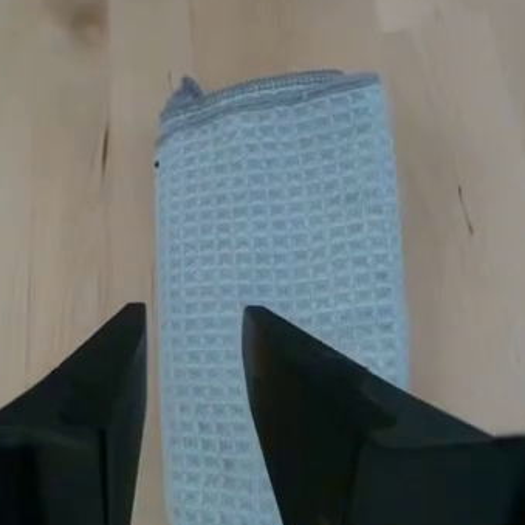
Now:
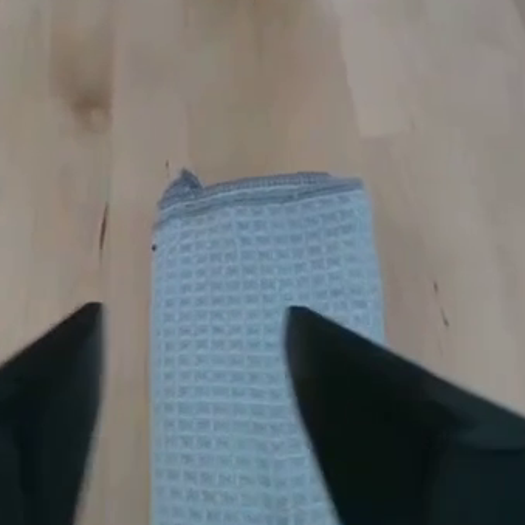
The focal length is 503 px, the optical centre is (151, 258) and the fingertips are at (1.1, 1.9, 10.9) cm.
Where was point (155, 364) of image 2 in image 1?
[161, 282]
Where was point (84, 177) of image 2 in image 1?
[82, 96]
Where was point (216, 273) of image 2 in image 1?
[221, 185]
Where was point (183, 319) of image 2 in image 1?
[188, 235]
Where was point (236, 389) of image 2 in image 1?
[244, 303]
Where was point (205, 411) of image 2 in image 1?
[212, 326]
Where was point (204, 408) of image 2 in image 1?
[211, 323]
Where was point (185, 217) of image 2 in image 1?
[188, 129]
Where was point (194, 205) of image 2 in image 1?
[197, 115]
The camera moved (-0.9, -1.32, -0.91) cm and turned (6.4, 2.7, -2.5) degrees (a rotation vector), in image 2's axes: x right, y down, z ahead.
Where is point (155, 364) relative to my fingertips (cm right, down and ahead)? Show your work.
Match in image 1: (161, 282)
Lens distortion: small
Without the rotation = (161, 282) rotated by (-6.4, -2.7, 2.5) degrees = (135, 339)
Parallax in y = 339 − 364 = -25 px
Pixels from centre = 339 − 258 = 81 px
Depth = (focal length × move down − pixels from centre × move ahead) ÷ parallax = (503 × (-1.32) − 81 × (-0.91)) ÷ (-25) = (-663.96 − (-73.71)) ÷ (-25) = -590.25 ÷ (-25) = 23.6 cm
Right of the camera = (x − centre x) × depth ÷ focal length = (155 − 151) × 23.6 ÷ 503 = 0.2 cm
Down from the camera = (y − centre y) × depth ÷ focal length = (364 − 258) × 23.6 ÷ 503 = 5.0 cm
From the fingertips = (right, down, depth) − fingertips = (0.2, 5.0, 23.6) − (1.1, 1.9, 10.9) = (-0.9, 3.1, 12.7) cm
If I closed now, would that point be between the fingertips? no
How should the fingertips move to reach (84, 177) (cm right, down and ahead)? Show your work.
Match in image 1: (82, 96)
Lens distortion: small
Without the rotation = (82, 96) rotated by (-6.4, -2.7, 2.5) degrees = (66, 152)
Parallax in y = 152 − 177 = -25 px
Pixels from centre = 152 − 258 = -106 px
Depth = (focal length × move down − pixels from centre × move ahead) ÷ parallax = (503 × (-1.32) − (-106) × (-0.91)) ÷ (-25) = (-663.96 − 96.46) ÷ (-25) = -760.42 ÷ (-25) = 30.4 cm
Right of the camera = (x − centre x) × depth ÷ focal length = (84 − 151) × 30.4 ÷ 503 = -4.0 cm
Down from the camera = (y − centre y) × depth ÷ focal length = (177 − 258) × 30.4 ÷ 503 = -4.9 cm
From the fingertips = (right, down, depth) − fingertips = (-4.0, -4.9, 30.4) − (1.1, 1.9, 10.9) = (-5.1, -6.8, 19.5) cm
If I closed now, would that point be between the fingertips? no
